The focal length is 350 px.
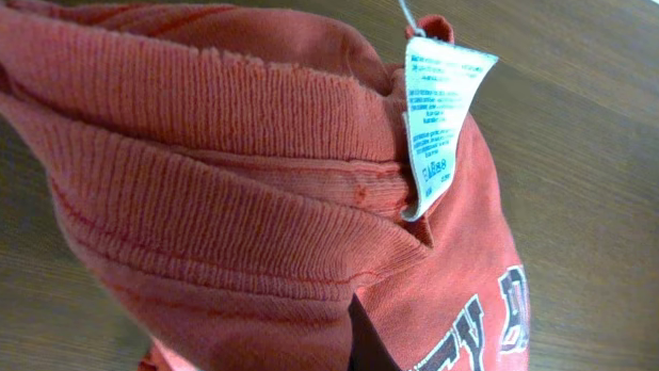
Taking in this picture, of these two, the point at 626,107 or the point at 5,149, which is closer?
the point at 5,149

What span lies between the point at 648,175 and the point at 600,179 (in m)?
0.067

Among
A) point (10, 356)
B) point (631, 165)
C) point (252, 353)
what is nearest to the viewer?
point (252, 353)

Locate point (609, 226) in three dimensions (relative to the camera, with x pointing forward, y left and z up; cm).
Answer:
(35.4, -28.7, -4.2)

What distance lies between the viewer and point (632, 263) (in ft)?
1.174

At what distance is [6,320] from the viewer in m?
0.225

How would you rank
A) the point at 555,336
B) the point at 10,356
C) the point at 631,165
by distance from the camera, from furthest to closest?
1. the point at 631,165
2. the point at 555,336
3. the point at 10,356

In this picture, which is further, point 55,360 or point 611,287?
point 611,287

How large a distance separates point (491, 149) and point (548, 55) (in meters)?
0.125

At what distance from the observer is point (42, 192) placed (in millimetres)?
236

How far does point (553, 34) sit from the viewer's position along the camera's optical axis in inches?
14.10

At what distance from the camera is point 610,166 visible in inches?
14.23

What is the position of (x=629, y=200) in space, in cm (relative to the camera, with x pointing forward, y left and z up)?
(36.4, -31.6, -1.6)

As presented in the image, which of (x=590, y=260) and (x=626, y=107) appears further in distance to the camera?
(x=626, y=107)

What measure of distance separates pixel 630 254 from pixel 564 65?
207mm

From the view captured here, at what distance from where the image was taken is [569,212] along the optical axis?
344mm

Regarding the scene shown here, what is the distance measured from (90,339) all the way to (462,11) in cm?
41.4

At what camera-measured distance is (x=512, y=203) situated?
328 millimetres

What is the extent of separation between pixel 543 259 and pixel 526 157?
0.327 feet

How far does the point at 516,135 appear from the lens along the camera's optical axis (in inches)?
13.24

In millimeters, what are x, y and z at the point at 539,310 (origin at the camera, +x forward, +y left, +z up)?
(325, -197, -118)

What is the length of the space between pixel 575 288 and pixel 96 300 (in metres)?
0.416

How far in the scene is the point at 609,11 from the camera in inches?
14.95
